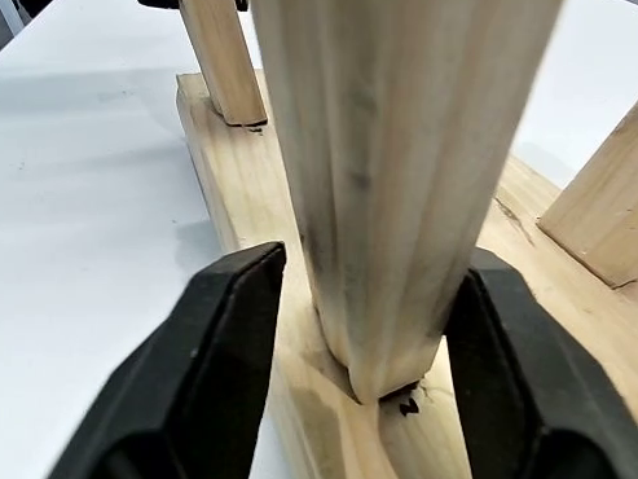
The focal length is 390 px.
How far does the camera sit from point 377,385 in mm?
93

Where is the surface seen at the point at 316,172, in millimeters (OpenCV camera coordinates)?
(0, -11, 62)

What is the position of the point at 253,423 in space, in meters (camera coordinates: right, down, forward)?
(-0.012, 0.035, 0.077)

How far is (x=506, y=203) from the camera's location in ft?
0.533

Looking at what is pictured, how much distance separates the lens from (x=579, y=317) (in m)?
0.121

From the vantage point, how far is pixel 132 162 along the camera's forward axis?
0.236 m

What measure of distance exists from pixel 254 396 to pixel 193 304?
0.89 inches

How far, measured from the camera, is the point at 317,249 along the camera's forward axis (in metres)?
0.076

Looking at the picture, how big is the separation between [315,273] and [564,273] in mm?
101

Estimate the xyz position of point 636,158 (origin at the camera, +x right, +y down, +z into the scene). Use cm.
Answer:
(10.2, -2.6, 11.9)

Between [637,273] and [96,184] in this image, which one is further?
[96,184]

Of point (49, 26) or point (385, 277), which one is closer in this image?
point (385, 277)

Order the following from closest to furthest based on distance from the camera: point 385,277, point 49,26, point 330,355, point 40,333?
point 385,277, point 330,355, point 40,333, point 49,26

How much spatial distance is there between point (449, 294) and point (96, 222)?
18.4cm

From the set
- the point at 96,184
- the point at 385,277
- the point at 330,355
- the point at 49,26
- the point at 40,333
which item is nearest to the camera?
the point at 385,277

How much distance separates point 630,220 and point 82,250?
21.7 centimetres

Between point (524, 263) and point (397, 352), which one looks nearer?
point (397, 352)

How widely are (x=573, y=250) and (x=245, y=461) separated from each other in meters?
0.132

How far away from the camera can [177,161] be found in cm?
23.8

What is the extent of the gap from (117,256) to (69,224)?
0.037 m

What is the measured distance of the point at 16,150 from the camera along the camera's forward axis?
24.3 cm

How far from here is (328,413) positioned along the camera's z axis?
10.0 centimetres

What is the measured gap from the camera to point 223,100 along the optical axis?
0.637 ft
